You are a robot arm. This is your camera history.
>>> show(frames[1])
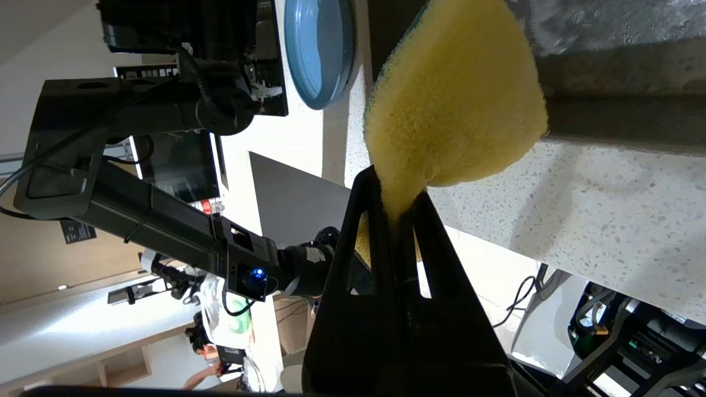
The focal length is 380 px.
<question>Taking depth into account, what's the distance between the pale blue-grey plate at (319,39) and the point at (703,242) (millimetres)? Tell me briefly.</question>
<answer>Straight line: 488 millimeters.</answer>
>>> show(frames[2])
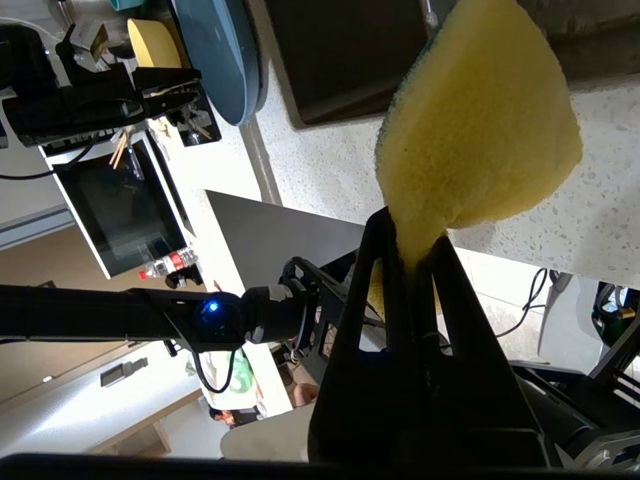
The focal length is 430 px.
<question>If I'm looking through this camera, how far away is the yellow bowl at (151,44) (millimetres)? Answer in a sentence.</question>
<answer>The depth is 713 millimeters.</answer>
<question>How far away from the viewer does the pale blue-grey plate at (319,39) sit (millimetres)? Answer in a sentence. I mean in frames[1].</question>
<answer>It's roughly 551 millimeters from the lens.</answer>
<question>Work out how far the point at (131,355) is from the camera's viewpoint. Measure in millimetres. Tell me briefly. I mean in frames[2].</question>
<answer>Maybe 3103 millimeters.</answer>
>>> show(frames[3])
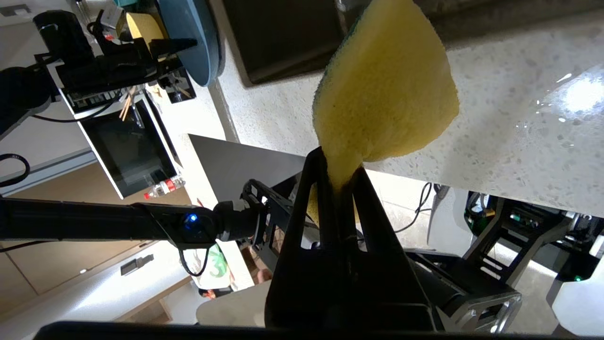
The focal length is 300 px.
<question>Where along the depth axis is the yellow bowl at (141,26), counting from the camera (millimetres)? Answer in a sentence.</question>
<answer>It's about 672 millimeters away.</answer>
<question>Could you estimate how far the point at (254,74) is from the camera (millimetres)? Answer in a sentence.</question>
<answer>The depth is 476 millimeters.</answer>
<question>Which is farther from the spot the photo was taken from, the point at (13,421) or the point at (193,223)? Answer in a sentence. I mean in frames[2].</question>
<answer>My answer is the point at (13,421).</answer>
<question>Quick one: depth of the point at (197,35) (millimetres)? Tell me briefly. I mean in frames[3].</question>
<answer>Somewhere near 509 millimeters.</answer>
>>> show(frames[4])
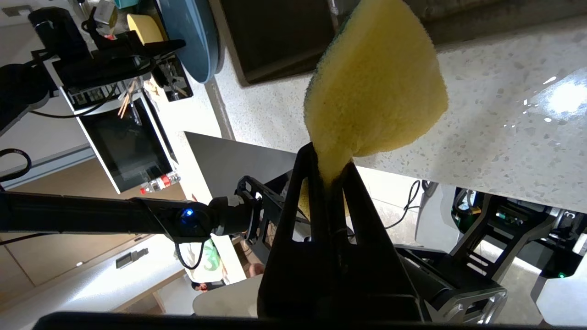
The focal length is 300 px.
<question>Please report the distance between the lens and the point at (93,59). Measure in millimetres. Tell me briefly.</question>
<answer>About 484 millimeters from the camera.</answer>
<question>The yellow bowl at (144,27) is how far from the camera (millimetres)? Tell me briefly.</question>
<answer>682 millimeters, roughly.</answer>
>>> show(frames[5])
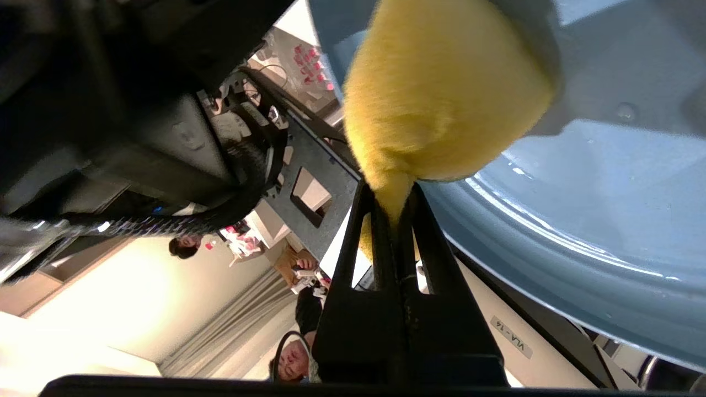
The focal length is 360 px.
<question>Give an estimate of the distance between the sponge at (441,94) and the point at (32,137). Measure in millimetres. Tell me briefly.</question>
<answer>Roughly 127 millimeters.</answer>
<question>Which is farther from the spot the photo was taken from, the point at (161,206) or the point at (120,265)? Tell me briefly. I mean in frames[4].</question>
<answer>The point at (120,265), I'd say.</answer>
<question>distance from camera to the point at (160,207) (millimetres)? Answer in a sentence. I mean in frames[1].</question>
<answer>The depth is 470 millimeters.</answer>
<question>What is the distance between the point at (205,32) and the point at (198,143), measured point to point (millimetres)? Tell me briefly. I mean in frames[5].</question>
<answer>Looks like 39 millimeters.</answer>
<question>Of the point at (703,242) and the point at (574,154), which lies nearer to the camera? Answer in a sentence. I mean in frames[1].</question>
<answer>That's the point at (703,242).</answer>
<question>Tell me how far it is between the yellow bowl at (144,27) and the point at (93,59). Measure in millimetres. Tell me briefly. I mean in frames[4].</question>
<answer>Straight line: 248 millimeters.</answer>
